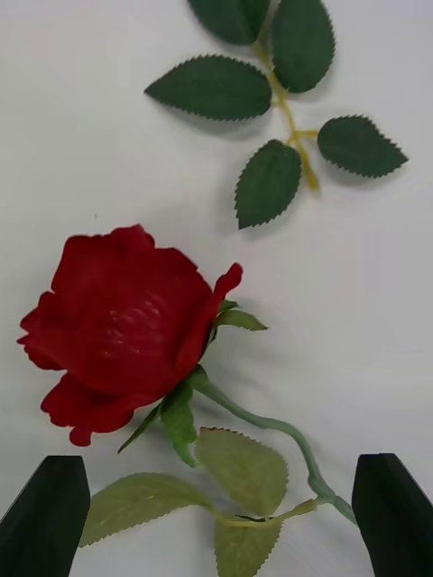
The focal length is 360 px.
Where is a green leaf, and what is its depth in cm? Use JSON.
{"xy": [207, 87], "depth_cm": 16.7}
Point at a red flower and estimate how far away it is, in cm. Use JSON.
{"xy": [121, 321], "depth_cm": 10.7}
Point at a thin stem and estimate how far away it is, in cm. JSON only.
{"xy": [279, 91], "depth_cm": 17.0}
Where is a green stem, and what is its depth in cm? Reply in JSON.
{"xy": [316, 481], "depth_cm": 17.5}
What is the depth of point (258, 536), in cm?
15.7
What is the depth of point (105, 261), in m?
0.12
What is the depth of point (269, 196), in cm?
16.3
